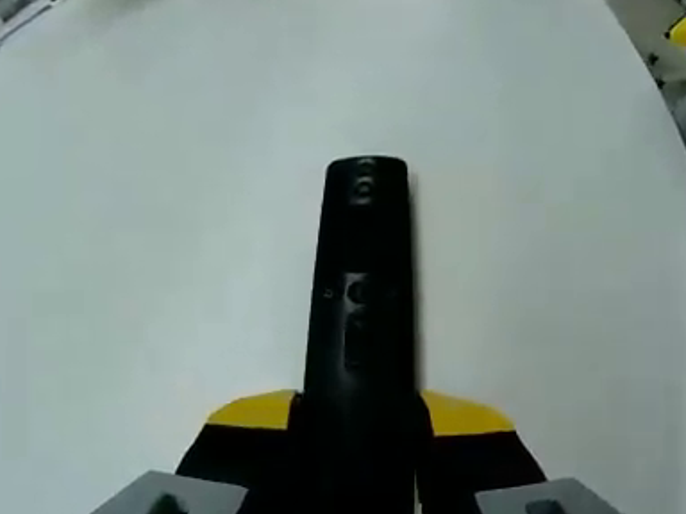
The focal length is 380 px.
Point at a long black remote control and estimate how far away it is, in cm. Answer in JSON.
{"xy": [354, 420], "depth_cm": 9.9}
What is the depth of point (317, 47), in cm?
25.7
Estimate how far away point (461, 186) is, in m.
0.18
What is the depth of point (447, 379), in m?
0.13
